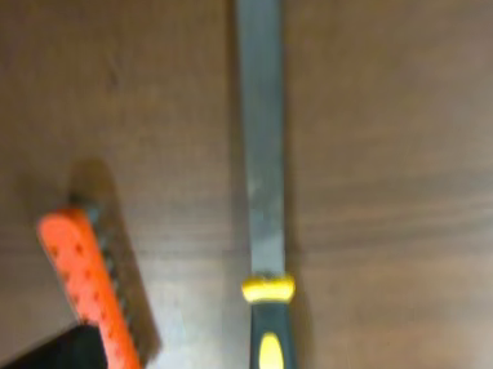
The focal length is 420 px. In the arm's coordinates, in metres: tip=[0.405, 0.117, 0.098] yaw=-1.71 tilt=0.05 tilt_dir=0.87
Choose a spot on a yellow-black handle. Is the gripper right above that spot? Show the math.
Yellow-black handle: at (269, 292)
Spot straight below the gripper: (315, 172)
Gap right in the picture ≈ -0.022 m
Gap up in the picture ≈ -0.059 m
Picture right, in the arm's axes = (cos(yaw), sin(yaw)) = (cos(-1.71), sin(-1.71)) = (-0.139, -0.990)
Picture up, in the arm's axes = (-sin(yaw), cos(yaw)) = (0.990, -0.139)
Move = gap right × picture right + gap up × picture up = -0.022 × (-0.139, -0.990) + (-0.059) × (0.990, -0.139) = (-0.055, 0.030) m
Target = tip + move = (0.405, 0.117) + (-0.055, 0.030) = (0.350, 0.147) m
Length of the move = √((-0.055)² + 0.030²) = 0.063 m
Lined up (within 0.02 m)? 0.063 ≥ 0.02, so no
